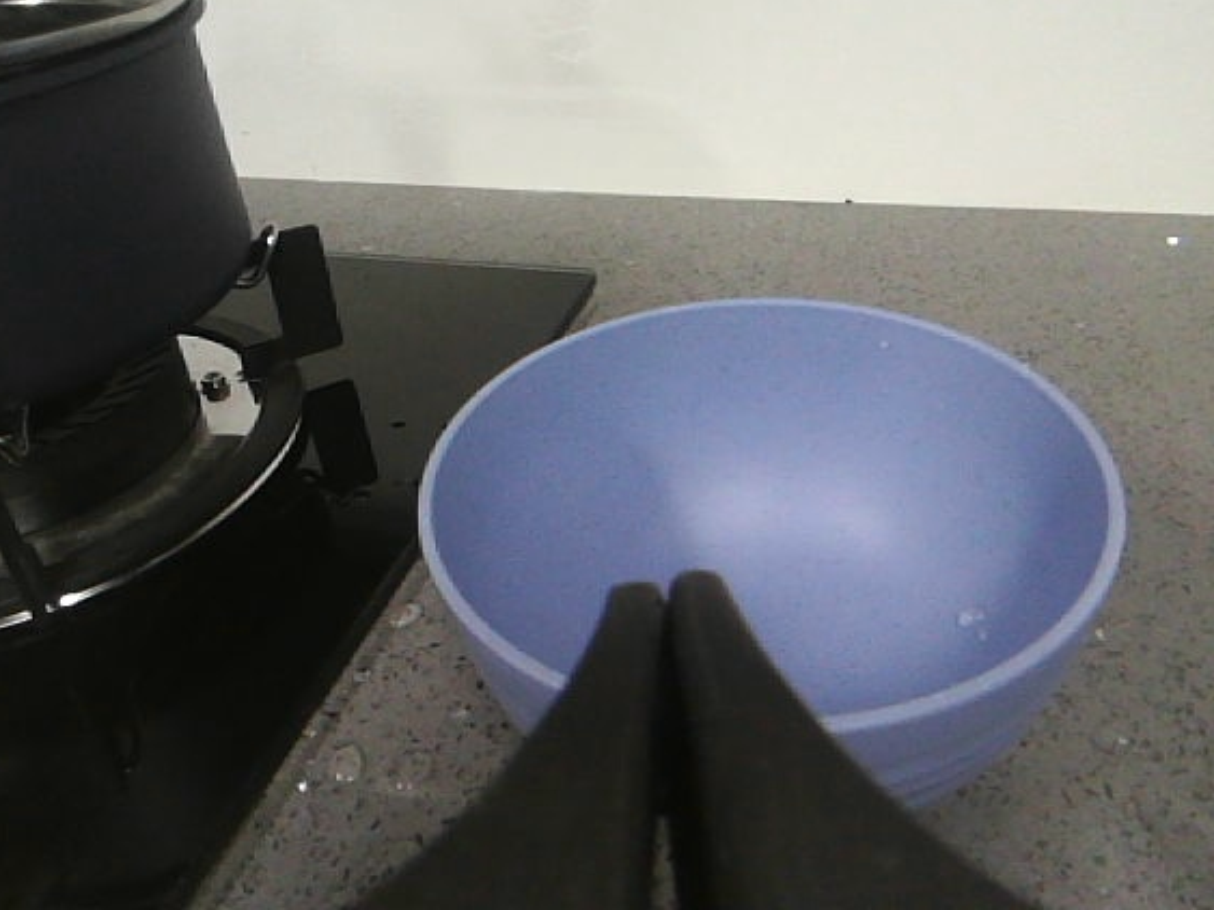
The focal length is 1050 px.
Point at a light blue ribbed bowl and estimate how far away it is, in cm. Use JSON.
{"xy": [773, 525], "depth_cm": 29.4}
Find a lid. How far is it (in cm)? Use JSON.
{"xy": [72, 3], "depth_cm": 32.8}
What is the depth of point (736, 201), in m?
0.542
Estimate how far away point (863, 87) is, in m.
0.520
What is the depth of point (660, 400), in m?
0.288
